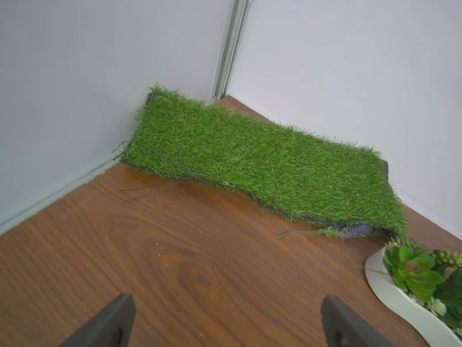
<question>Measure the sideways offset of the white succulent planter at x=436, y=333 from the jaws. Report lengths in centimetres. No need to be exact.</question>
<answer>right: 25 centimetres</answer>
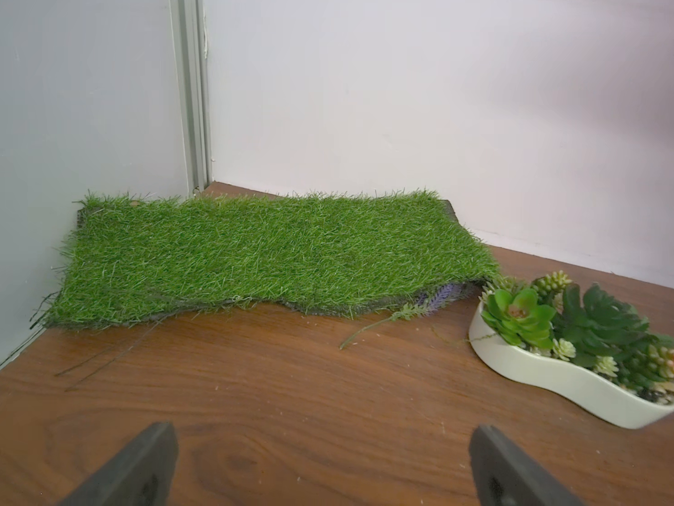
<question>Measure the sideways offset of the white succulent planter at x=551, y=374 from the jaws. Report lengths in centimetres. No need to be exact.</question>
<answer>right: 21 centimetres</answer>
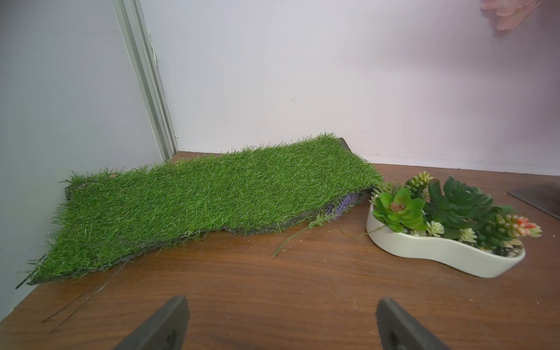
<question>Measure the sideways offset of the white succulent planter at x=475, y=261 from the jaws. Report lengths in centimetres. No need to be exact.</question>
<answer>right: 23 centimetres</answer>
